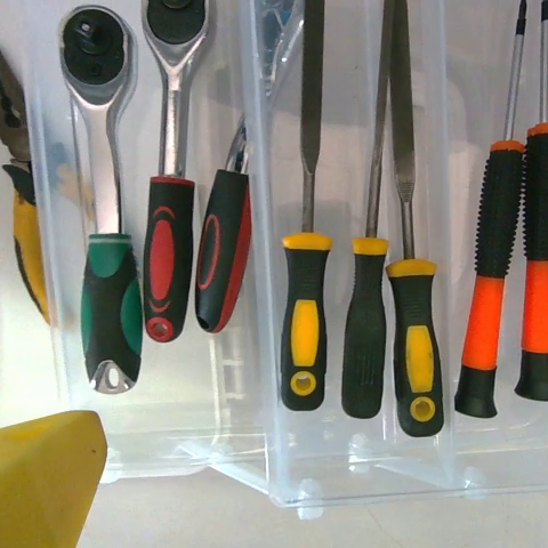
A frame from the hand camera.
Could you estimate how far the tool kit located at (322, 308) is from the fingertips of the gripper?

6.4 cm from the fingertips.

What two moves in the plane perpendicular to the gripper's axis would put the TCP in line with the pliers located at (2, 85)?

It's 18.4 cm left and 5.5 cm up.

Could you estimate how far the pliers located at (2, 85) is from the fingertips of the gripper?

27.8 cm from the fingertips.

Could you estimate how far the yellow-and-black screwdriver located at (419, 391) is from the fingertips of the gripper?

6.8 cm from the fingertips.

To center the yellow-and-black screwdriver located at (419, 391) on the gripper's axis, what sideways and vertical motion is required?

You'd move 3.2 cm right and 3.3 cm down.

